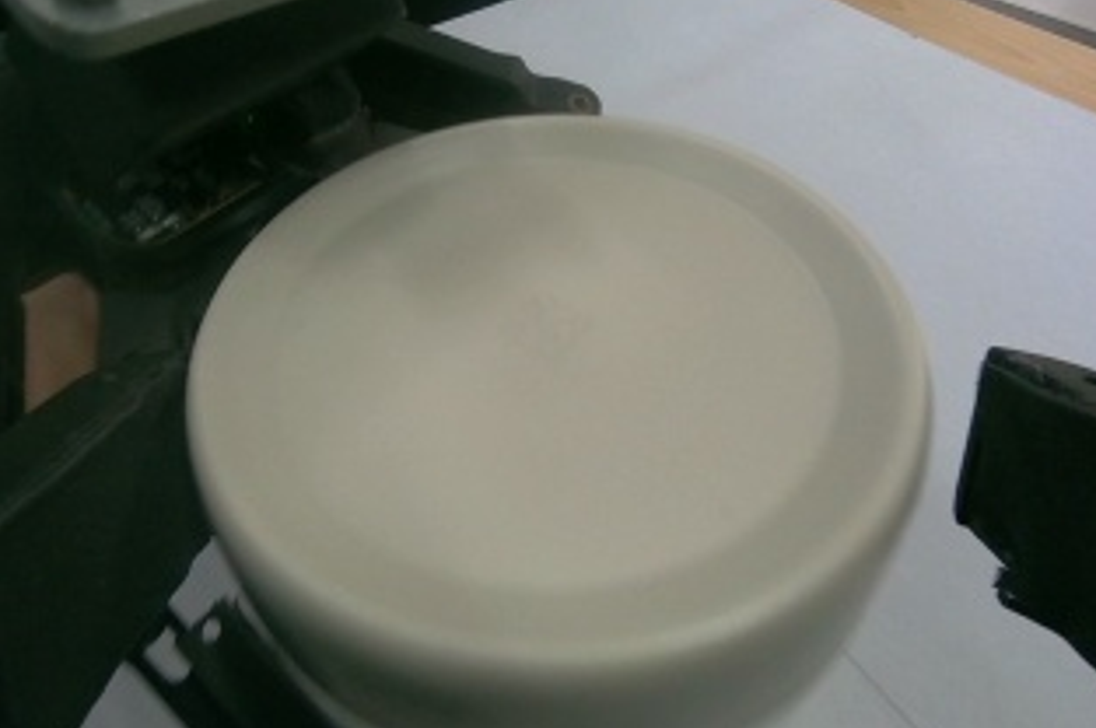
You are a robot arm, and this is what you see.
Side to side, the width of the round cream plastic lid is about 7.3 centimeters.
